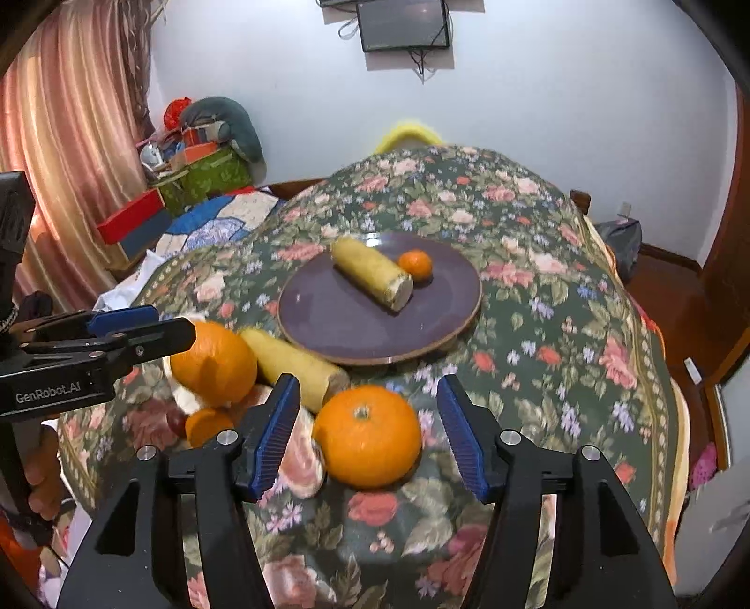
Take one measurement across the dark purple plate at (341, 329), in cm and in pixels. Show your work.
Real span ≈ 19.0 cm
Edges: (278, 310), (481, 287)
Span in pixels = √((481 - 278)² + (310 - 287)²) = 204 px
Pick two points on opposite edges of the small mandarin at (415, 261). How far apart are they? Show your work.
Real span ≈ 3.5 cm
Edges: (405, 252), (431, 277)
Span in pixels = √((431 - 405)² + (277 - 252)²) = 36 px
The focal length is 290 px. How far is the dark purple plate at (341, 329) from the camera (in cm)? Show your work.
Distance = focal length × real span / span in pixels = 290 × 19.0 / 204 = 27.0 cm
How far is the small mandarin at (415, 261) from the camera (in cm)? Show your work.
Distance = focal length × real span / span in pixels = 290 × 3.5 / 36 = 28.2 cm
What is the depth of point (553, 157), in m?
1.072
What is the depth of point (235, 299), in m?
0.303
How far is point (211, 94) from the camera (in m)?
1.231
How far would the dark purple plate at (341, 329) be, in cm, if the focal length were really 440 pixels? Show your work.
Distance = focal length × real span / span in pixels = 440 × 19.0 / 204 = 41.0 cm
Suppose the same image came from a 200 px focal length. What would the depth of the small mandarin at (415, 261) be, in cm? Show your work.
Distance = focal length × real span / span in pixels = 200 × 3.5 / 36 = 19.4 cm
